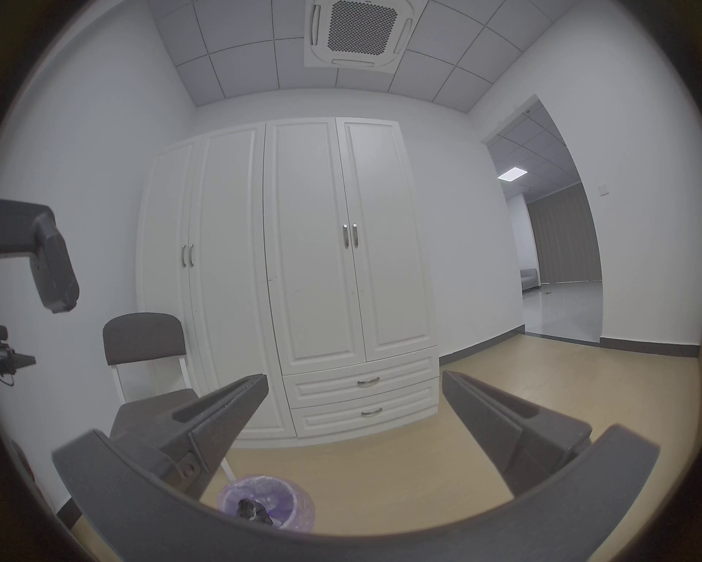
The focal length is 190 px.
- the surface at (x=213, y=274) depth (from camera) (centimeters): 75.7
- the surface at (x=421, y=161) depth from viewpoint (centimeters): 153.0
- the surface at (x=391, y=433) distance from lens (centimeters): 84.8
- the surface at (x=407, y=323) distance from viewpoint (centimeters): 89.9
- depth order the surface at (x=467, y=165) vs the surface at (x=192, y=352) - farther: surface at (x=467, y=165)
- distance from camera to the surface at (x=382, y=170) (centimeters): 91.5
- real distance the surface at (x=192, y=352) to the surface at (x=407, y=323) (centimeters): 106.5
